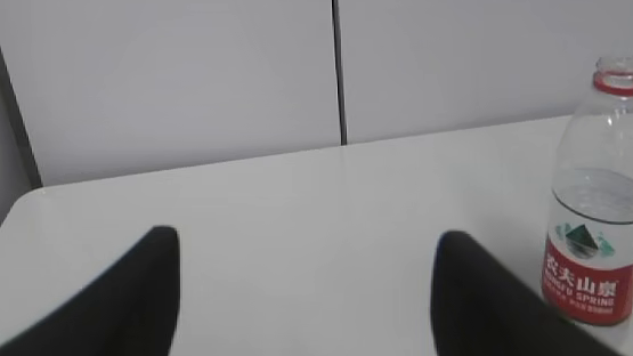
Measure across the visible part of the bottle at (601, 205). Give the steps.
Real span ≈ 18.6 cm
Edges: (583, 321), (625, 58)
Apparent span = √((625 - 583)² + (321 - 58)²) = 266 px
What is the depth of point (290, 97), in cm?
68.7
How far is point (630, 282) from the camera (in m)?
0.380
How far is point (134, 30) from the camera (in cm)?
62.6
